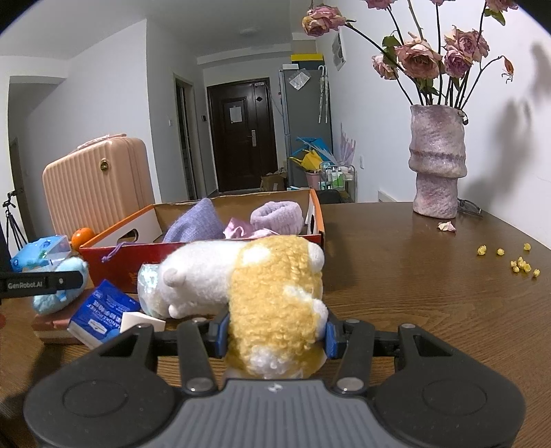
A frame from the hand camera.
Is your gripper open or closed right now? It looks closed around a fluffy yellow-and-white item.
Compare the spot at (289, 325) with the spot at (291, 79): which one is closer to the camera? The spot at (289, 325) is closer to the camera.
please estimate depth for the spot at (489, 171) Close to 46.7 cm.
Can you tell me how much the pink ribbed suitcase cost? No, I can't tell what the suitcase cost from this photo.
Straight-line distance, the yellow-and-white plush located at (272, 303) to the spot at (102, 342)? About 18.7 cm, straight-line.
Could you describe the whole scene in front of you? I see a dark wooden surface in a white-walled room, with a fluffy yellow-and-white item at my gripper. Behind it are a box holding soft-looking items, a pink ribbed suitcase and some packages, and a tall vase of dusty pink flowers stands to the right. A dark door and a grey cabinet are in the background.
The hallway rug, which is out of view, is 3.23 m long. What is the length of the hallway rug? The hallway rug is 3.23 m long.
